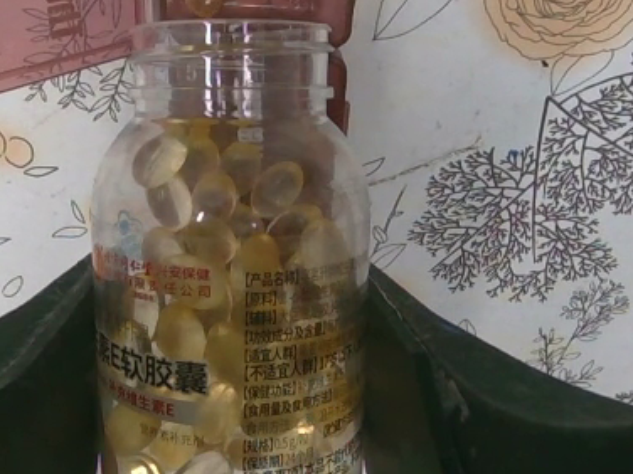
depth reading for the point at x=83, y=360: 0.111 metres.
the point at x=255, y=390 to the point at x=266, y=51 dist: 0.053 metres.
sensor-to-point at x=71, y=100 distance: 0.157 metres.
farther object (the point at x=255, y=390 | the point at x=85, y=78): The point at x=85, y=78.
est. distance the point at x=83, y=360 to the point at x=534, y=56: 0.121 metres.
